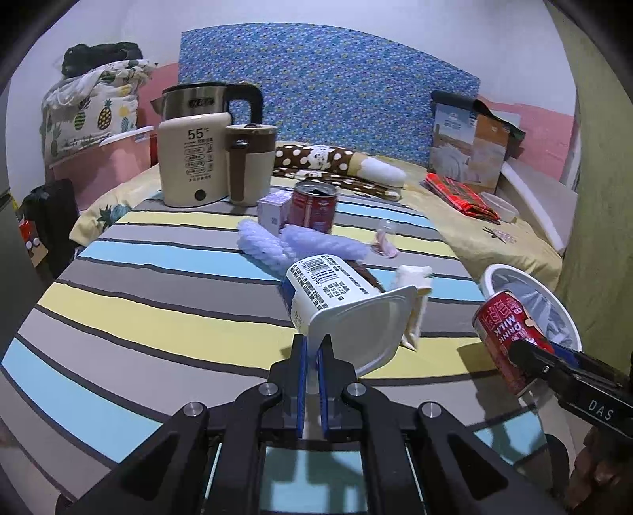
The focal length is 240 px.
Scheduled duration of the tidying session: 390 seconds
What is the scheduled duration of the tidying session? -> 390 seconds
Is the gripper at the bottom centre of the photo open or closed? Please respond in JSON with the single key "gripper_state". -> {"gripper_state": "mostly closed"}
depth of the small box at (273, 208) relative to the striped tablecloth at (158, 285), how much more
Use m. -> 0.068 m, approximately.
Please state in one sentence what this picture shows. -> The picture shows a black gripper at a white plastic tub on a striped cloth, with a kettle, a jug, drink cans and other household items around it.
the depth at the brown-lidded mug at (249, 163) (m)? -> Roughly 0.335 m from the viewpoint.
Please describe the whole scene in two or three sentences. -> A surface covered with a grey, yellow and blue striped cloth holds a kettle, a brown-lidded jug, a dark red can, a fuzzy lavender item and a white plastic tub. A black gripper reaches in from the bottom, while a second one at the right is at a red can above a white container. Behind them are a brown spotted blanket, an open cardboard box and a blue patterned panel against a wall.
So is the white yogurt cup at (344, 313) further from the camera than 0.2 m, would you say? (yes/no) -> No.
